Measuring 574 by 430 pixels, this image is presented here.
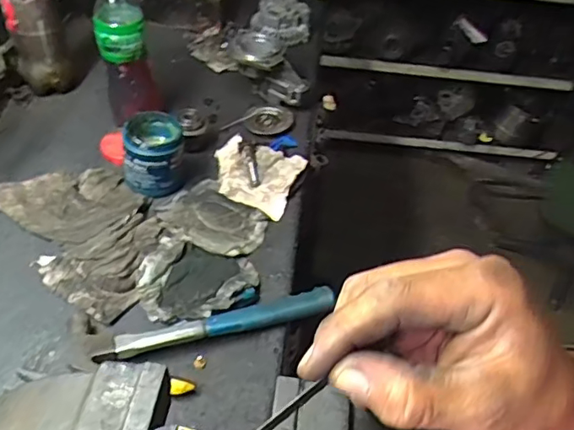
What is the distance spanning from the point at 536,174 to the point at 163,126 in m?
1.972

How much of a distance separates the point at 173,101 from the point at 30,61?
266 mm

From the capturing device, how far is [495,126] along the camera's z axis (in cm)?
245.3

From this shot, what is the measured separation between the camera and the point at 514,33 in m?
2.190

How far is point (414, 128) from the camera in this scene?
2479mm

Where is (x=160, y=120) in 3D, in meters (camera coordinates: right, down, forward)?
(-0.205, -0.155, 0.914)

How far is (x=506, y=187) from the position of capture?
246.6 centimetres

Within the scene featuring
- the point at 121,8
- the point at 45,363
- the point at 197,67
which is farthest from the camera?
the point at 197,67

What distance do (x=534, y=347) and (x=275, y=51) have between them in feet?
3.120

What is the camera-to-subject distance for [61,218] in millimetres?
859

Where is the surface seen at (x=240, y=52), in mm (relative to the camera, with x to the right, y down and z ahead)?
(-91, -317, 1086)

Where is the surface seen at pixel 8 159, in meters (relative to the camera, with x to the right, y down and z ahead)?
(-0.477, -0.095, 0.974)

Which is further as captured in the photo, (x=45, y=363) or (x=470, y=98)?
(x=470, y=98)

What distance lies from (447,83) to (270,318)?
1.879 metres

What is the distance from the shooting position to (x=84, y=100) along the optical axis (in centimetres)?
110.8

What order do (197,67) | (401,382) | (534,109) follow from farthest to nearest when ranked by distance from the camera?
(534,109), (197,67), (401,382)

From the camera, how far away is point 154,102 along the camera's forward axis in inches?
39.99

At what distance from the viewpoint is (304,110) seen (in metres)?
1.115

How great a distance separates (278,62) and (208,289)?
503mm

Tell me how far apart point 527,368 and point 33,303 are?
0.686 metres

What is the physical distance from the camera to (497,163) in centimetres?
248.7

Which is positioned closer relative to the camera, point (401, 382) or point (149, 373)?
point (401, 382)

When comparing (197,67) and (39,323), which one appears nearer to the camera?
(39,323)
